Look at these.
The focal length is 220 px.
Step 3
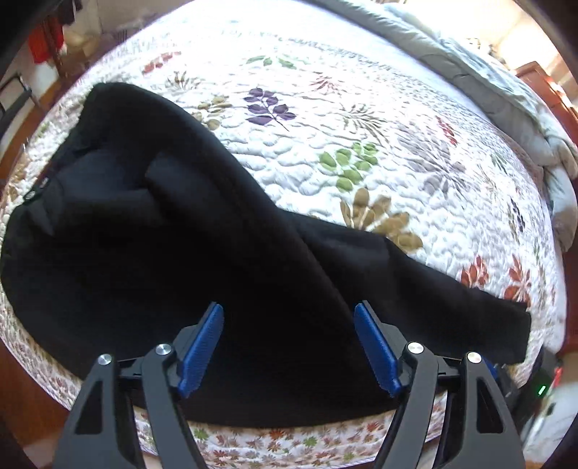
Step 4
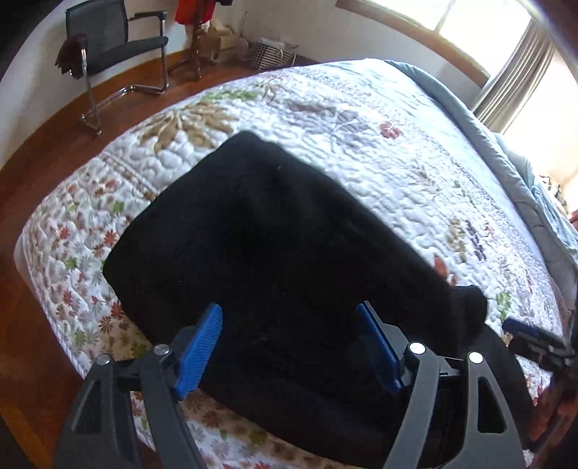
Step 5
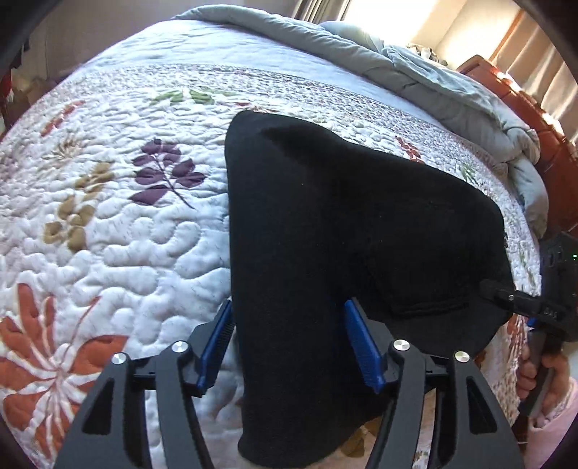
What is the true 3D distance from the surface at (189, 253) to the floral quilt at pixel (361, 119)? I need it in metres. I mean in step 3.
0.279 metres
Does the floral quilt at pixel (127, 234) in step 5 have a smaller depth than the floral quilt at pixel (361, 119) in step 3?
yes
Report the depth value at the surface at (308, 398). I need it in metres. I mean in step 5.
0.087 metres
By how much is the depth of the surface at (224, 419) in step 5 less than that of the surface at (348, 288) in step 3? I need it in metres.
0.086 metres
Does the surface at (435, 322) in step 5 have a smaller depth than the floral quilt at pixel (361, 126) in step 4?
yes
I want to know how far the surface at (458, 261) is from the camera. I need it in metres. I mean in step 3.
0.223 metres
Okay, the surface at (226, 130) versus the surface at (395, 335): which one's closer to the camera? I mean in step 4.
the surface at (395, 335)
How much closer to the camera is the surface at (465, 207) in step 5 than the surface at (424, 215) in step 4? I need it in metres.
0.090 metres
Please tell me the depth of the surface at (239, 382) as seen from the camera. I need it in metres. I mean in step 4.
0.110 metres
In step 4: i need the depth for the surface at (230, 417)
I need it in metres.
0.106 metres
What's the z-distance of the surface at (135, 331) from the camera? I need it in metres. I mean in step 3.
0.144 metres
